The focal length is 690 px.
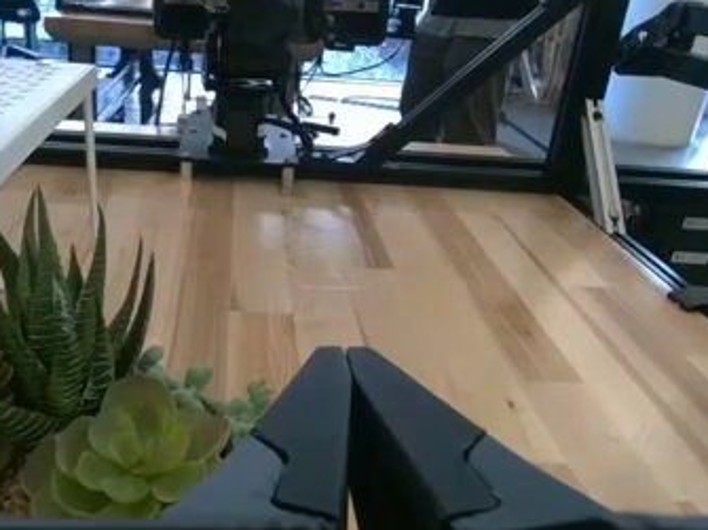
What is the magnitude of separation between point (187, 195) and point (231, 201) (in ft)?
0.15

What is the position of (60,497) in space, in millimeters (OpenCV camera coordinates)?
(-98, 78, 219)

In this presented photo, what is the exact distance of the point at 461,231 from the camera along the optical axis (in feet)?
2.30

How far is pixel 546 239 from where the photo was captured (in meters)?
0.70

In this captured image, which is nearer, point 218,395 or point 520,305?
point 218,395

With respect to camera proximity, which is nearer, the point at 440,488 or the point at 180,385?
the point at 440,488

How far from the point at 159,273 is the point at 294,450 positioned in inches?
19.33

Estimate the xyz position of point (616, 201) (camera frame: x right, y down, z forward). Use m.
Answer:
(0.278, -0.068, 0.762)

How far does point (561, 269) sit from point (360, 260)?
7.22 inches

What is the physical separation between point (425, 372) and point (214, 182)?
39.1cm

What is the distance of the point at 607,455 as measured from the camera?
403 mm

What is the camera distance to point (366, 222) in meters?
0.69

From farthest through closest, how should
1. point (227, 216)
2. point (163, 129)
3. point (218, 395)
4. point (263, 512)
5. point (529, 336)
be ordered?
point (163, 129) > point (227, 216) > point (529, 336) > point (218, 395) > point (263, 512)

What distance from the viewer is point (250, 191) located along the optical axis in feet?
2.43

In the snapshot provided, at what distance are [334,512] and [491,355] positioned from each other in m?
0.44

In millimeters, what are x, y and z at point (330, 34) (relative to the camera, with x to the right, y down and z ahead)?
(-21, -196, 584)

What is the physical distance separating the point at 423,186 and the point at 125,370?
0.60 m

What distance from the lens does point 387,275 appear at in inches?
23.12

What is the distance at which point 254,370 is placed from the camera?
43.5 cm

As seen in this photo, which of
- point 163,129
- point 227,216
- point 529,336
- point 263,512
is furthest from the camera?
point 163,129

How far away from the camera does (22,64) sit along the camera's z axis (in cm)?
40.2

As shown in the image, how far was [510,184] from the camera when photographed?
2.727 ft

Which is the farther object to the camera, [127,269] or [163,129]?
[163,129]
